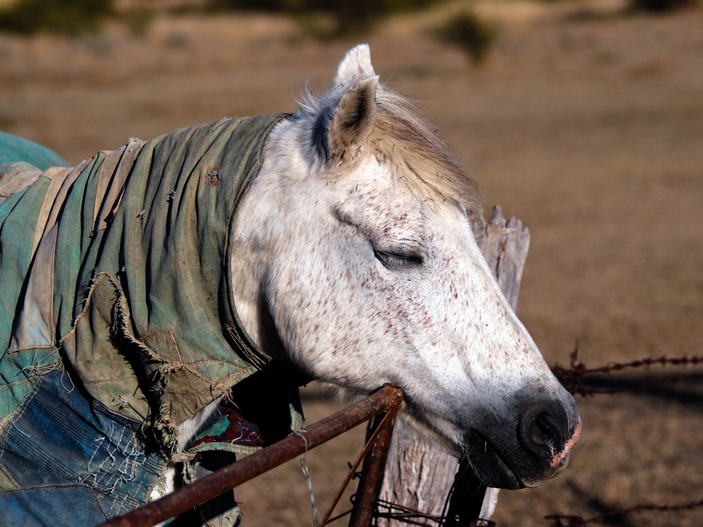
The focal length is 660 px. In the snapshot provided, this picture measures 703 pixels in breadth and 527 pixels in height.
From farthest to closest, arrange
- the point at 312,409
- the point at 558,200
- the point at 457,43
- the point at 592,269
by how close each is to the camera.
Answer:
the point at 457,43, the point at 558,200, the point at 592,269, the point at 312,409

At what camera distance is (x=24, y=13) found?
3142cm

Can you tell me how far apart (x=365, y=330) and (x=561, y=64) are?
2032cm

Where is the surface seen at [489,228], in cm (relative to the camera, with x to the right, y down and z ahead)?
(47, -12, 227)

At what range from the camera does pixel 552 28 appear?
27.1 metres

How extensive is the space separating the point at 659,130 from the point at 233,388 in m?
13.2

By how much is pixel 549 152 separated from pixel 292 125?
1141 centimetres

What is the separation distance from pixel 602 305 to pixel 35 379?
591 cm

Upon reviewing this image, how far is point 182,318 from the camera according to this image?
1.51 m

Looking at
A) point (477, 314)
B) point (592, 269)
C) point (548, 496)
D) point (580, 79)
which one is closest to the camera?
point (477, 314)

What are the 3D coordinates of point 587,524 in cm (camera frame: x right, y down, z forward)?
(122, 134, 341)

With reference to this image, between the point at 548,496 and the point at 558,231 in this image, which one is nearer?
the point at 548,496

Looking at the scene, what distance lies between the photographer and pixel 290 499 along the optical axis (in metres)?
3.88

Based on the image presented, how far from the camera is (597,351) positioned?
17.9 ft

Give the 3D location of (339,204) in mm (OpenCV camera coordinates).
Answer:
(-29, -140, 1556)

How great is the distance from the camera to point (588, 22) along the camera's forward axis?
91.6ft

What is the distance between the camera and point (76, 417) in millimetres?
1525

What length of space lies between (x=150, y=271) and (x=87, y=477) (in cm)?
49

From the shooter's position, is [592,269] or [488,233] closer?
[488,233]

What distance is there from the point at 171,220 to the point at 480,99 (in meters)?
16.0

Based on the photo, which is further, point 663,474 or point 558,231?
point 558,231

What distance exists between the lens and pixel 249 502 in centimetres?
388

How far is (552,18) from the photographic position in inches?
1197
